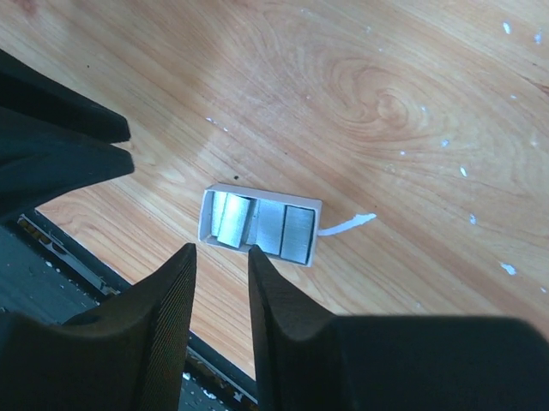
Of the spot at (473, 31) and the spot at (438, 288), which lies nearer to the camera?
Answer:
The spot at (473, 31).
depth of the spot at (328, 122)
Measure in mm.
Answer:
Its depth is about 168 millimeters.
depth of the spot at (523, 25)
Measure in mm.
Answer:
About 142 millimeters from the camera.
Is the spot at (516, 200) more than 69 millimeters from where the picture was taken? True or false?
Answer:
True
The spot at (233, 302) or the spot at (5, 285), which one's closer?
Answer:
The spot at (233, 302), by the look of it.
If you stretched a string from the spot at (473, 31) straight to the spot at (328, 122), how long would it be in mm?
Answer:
Estimated: 62 millimeters.
